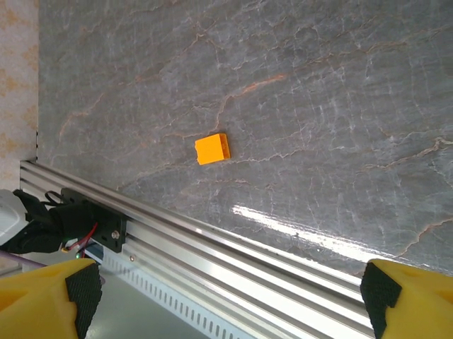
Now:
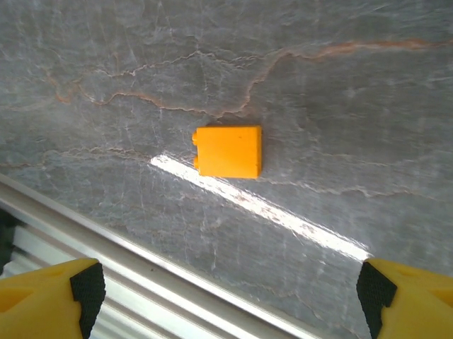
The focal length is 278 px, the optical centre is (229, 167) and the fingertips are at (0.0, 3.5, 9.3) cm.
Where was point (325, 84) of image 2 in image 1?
[248, 105]
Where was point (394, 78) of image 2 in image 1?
[276, 93]
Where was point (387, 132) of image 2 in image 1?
[281, 120]
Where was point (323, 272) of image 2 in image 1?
[273, 210]
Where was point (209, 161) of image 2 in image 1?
[203, 156]
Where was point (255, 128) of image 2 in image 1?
[218, 134]
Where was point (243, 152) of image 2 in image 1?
[215, 147]
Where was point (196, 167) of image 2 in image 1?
[198, 161]
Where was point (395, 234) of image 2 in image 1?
[302, 176]
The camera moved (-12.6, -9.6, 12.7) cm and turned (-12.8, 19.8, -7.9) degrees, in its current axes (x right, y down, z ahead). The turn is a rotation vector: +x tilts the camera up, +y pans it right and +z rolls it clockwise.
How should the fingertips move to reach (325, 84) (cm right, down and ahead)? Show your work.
Match in image 1: (248, 105)
Lens distortion: small
Without the rotation = (248, 105) rotated by (12.8, -19.8, 7.9) degrees = (162, 28)
Disparity in x = 162 - 325 = -163 px
Pixels from centre = 162 - 229 = -67 px
Depth = (focal length * move right - pixels from centre * move ahead) / disparity = (278 * (-12.6) - (-67) * 12.7) / (-163) = (-3502.8 - (-850.9)) / (-163) = -2651.9 / (-163) = 16.3 cm
Right of the camera = (x - centre x) * depth / focal length = (325 - 229) * 16.3 / 278 = 5.6 cm
Down from the camera = (y - centre y) * depth / focal length = (84 - 167) * 16.3 / 278 = -4.9 cm
Offset = (right, down, depth) - fingertips = (5.6, -4.9, 16.3) - (0.0, 3.5, 9.3) = (5.6, -8.4, 7.0) cm
Between the fingers? no
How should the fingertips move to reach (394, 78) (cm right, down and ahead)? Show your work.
Match in image 1: (276, 93)
Lens distortion: small
Without the rotation = (276, 93) rotated by (12.8, -19.8, 7.9) degrees = (194, 22)
Disparity in x = 194 - 394 = -200 px
Pixels from centre = 194 - 229 = -35 px
Depth = (focal length * move right - pixels from centre * move ahead) / disparity = (278 * (-12.6) - (-35) * 12.7) / (-200) = (-3502.8 - (-444.5)) / (-200) = -3058.3 / (-200) = 15.3 cm
Right of the camera ≈ 9.2 cm
Down from the camera ≈ -5.0 cm
Offset = (right, down, depth) - fingertips = (9.2, -5.0, 15.3) - (0.0, 3.5, 9.3) = (9.2, -8.5, 6.0) cm
Between the fingers? no
